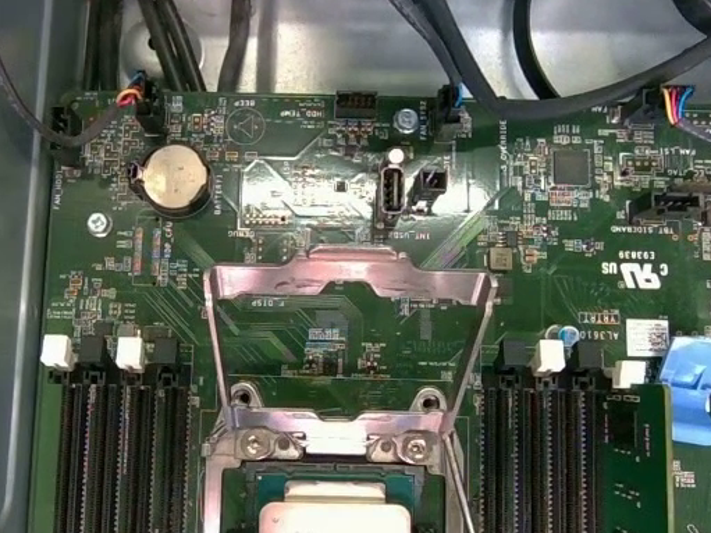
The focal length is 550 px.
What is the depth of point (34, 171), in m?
0.165
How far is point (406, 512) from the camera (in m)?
0.153
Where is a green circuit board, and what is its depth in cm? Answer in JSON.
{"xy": [533, 209], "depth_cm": 17.0}
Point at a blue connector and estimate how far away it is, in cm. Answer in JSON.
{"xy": [693, 362], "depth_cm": 15.9}
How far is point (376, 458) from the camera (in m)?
0.157
